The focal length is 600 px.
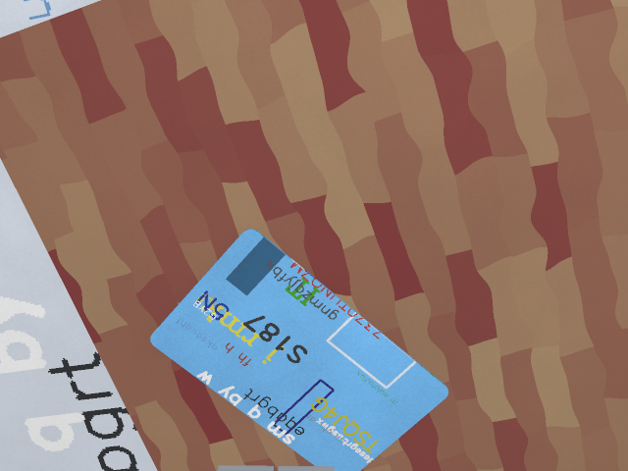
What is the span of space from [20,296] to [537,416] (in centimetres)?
17.5

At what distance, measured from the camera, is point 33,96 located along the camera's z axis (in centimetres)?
17.3

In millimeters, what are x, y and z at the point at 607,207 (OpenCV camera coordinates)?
(85, -8, 174)

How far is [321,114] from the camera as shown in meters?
0.17

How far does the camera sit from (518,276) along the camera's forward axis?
0.18 metres

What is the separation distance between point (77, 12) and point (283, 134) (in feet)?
0.21

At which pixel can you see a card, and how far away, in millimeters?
(296, 357), 196 millimeters

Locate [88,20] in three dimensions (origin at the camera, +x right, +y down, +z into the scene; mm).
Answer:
(-61, -59, 164)

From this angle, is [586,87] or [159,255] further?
[159,255]

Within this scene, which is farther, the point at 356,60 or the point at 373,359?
the point at 373,359

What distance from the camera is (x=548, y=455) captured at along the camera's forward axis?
205 mm

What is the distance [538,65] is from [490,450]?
12.7 cm

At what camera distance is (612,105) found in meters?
0.16

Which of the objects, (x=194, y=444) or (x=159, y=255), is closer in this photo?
(x=159, y=255)

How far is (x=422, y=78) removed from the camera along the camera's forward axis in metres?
0.16

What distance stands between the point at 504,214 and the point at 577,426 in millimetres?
80

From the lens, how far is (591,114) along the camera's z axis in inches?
6.50

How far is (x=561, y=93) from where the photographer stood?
164mm
